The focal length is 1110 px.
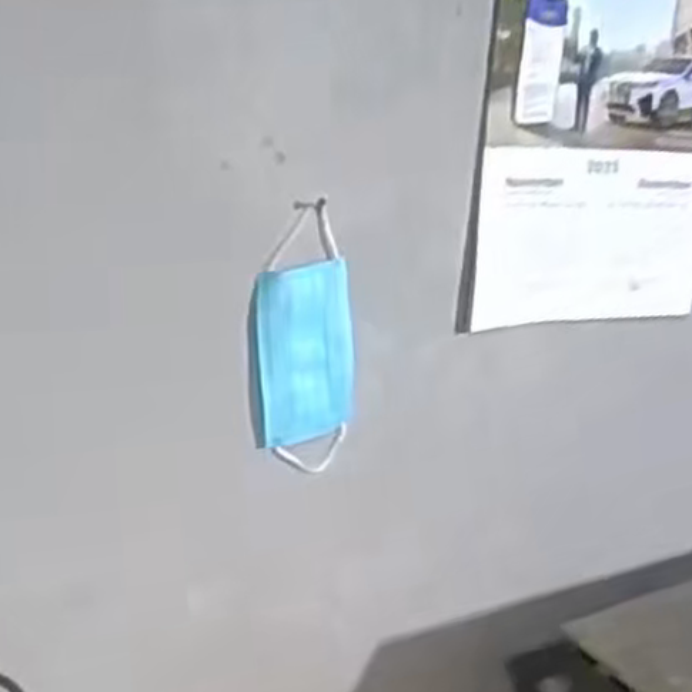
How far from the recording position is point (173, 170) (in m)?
0.941

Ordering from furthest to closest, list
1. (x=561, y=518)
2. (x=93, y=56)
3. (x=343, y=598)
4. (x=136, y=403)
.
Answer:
(x=561, y=518)
(x=343, y=598)
(x=136, y=403)
(x=93, y=56)

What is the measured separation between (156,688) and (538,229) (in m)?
0.583

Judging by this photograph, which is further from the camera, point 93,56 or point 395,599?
point 395,599

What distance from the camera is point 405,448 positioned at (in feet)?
3.820

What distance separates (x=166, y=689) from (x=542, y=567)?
1.818ft

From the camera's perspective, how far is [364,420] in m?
1.099

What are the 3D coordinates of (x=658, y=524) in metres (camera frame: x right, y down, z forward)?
(0.419, 0.239, 1.453)

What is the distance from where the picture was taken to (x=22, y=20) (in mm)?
853

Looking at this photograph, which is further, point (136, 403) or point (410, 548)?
point (410, 548)

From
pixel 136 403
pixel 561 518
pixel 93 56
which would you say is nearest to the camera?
pixel 93 56

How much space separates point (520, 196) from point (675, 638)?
2.027ft

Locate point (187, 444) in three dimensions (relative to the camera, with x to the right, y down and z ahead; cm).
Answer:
(-14.5, 9.0, 102.5)

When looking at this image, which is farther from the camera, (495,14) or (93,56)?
(495,14)

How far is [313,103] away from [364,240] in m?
0.140

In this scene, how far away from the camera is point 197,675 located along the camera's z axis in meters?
1.067

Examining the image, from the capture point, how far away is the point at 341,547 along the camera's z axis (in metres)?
1.130

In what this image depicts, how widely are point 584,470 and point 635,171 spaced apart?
421 millimetres

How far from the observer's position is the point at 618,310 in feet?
3.864

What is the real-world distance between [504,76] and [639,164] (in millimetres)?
199

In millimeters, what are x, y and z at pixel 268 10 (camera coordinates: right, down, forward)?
(-64, -279, 933)

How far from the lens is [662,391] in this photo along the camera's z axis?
1.411 metres

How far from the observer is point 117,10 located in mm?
883
